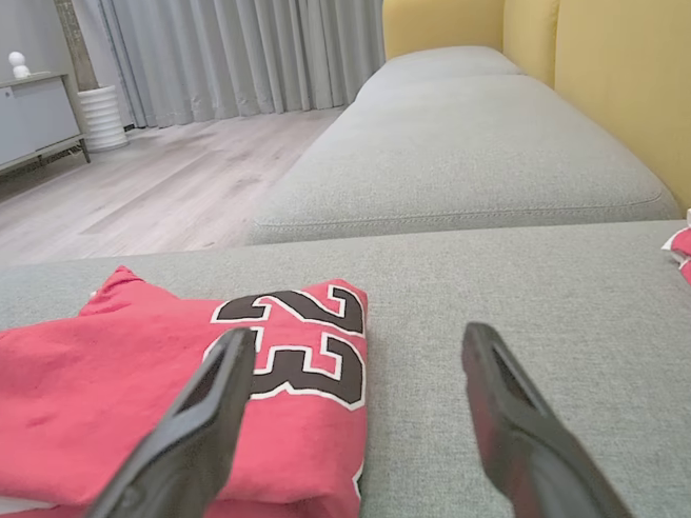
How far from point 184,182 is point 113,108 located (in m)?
1.324

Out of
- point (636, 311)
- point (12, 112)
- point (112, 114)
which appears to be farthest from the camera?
point (112, 114)

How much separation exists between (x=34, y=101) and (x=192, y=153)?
0.784m

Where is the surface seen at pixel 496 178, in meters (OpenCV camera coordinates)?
(0.187, -0.099, 0.652)

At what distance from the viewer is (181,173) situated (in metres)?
2.490

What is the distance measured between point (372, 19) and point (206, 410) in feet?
12.258

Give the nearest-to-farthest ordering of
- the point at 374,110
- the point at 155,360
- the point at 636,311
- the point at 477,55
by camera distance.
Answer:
the point at 155,360 → the point at 636,311 → the point at 374,110 → the point at 477,55

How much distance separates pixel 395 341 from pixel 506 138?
1.841 ft

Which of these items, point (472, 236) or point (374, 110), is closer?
point (472, 236)

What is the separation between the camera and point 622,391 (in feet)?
0.790

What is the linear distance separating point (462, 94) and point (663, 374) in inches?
40.80

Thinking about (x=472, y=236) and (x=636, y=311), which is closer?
(x=636, y=311)

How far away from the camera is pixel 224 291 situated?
0.387 metres

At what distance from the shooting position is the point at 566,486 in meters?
0.070

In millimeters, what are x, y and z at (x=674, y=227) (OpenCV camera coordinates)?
(275, -26, 431)

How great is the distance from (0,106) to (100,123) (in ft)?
2.539

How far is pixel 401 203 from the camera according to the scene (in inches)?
25.49

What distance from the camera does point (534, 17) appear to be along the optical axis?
1.702 m

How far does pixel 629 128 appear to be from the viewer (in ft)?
2.728

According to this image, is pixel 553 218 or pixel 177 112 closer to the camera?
pixel 553 218

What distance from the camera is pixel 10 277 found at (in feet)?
1.642

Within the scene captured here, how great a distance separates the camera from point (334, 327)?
25.2 centimetres

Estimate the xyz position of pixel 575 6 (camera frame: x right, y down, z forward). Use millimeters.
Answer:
(535, -585, 1236)
